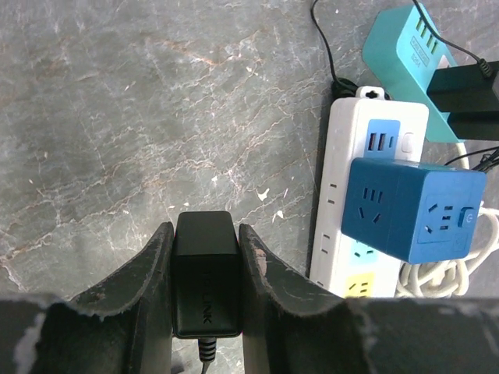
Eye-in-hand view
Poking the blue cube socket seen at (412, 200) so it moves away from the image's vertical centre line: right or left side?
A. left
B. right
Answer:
A
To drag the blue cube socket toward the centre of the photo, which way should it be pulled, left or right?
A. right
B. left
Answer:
B
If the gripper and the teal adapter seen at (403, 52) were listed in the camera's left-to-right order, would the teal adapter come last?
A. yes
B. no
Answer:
A
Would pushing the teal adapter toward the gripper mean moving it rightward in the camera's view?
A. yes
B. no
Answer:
B
